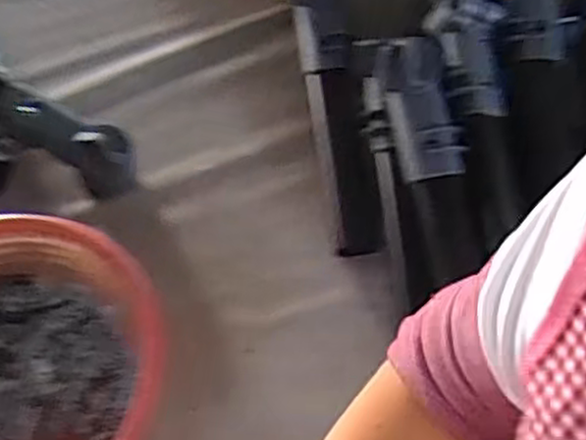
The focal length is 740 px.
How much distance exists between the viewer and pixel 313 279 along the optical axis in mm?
779

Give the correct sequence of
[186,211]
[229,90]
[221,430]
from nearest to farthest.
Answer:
[221,430]
[186,211]
[229,90]

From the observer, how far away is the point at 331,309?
0.76 m

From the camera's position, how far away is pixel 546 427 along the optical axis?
26.3 centimetres

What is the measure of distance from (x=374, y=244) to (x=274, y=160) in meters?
0.17

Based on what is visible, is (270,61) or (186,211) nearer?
(186,211)

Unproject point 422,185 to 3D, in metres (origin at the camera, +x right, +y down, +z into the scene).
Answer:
(0.131, -0.036, 0.748)

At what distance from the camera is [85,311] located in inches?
29.06

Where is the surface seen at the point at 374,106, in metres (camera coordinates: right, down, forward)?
(0.093, -0.129, 0.838)

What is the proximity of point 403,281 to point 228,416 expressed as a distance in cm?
22.2

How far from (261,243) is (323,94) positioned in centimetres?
20.1

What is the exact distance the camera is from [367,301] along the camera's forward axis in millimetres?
755

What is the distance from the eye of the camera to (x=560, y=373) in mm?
260

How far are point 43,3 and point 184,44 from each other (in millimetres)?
220

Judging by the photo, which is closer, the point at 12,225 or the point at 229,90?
the point at 12,225

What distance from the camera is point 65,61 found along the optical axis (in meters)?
0.98

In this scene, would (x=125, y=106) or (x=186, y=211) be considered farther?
(x=125, y=106)

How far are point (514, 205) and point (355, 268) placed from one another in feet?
0.57

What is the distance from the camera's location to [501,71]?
0.79 metres

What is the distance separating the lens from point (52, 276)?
2.428ft

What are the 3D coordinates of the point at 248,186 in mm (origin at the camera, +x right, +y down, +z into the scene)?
(-51, -39, 850)

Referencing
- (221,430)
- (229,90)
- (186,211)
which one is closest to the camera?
(221,430)
